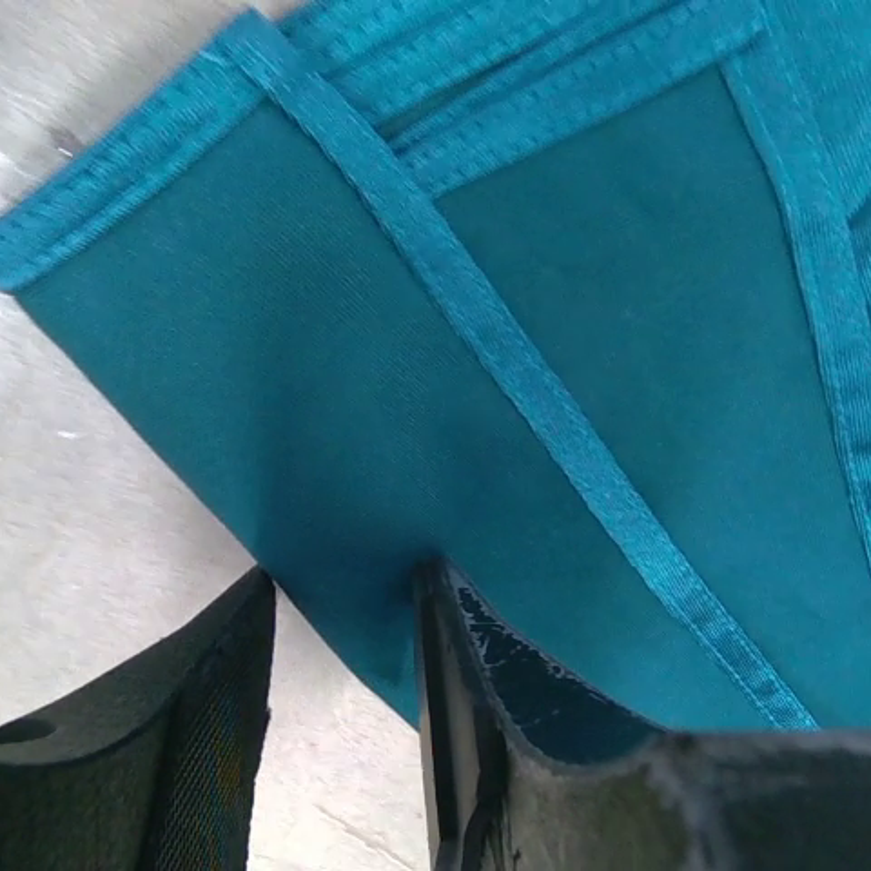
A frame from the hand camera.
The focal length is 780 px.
Input: On which side, left or right, of the fingers is the cloth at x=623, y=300? Reply in plain English.
Output: right
Input: Along the approach direction, how far must the gripper still advance to reach the cloth, in inches? Reply in plain English.
Output: Roughly 0.9 in.
